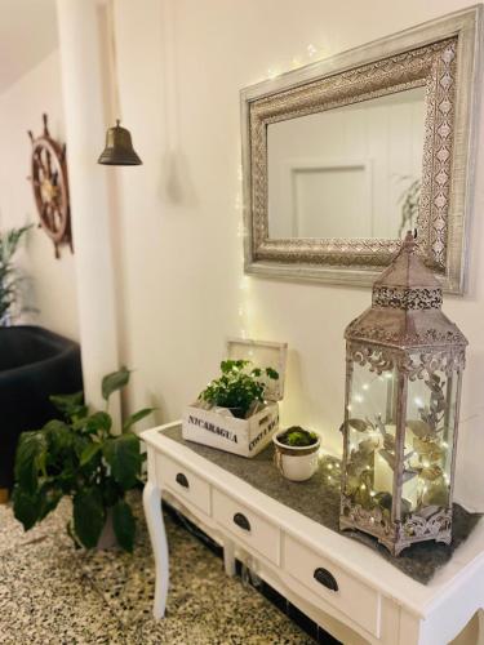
Question: Which is farther away in this picture, the lantern metal frame at pixel (412, 356) or the hanging bell at pixel (119, 148)? Reply in plain English.
Answer: Probably the hanging bell.

Question: Please estimate the real-world length of the lantern metal frame at pixel (412, 356), taking its longest visible dimension. Measure in m. Round it. Reply in plain English.
Answer: 0.6 m, roughly.

Question: Tell me the distance between the camera and the green leafy plant at pixel (81, 467). Measure in m. Round it. Reply in plain English.
Answer: The depth is 2.3 m.

